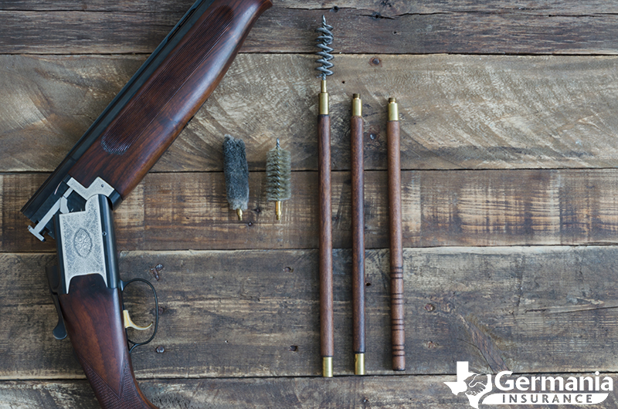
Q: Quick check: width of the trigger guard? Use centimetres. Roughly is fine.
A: 4 cm
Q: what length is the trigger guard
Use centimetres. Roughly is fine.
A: 7 cm
